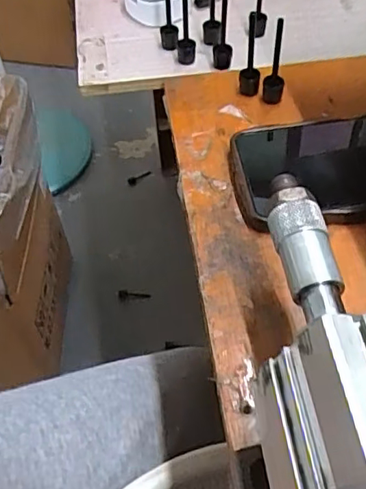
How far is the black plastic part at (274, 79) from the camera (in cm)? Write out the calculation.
Opposite edges: (278, 18), (271, 105)
Physical size ≈ 5.9 cm
Size in the image = sqrt((278 - 271)^2 + (105 - 18)^2) = 87 px
Focal length ≈ 550 px
Distance from the camera = focal length * physical size / size in the image = 550 * 5.9 / 87 = 37.3 cm
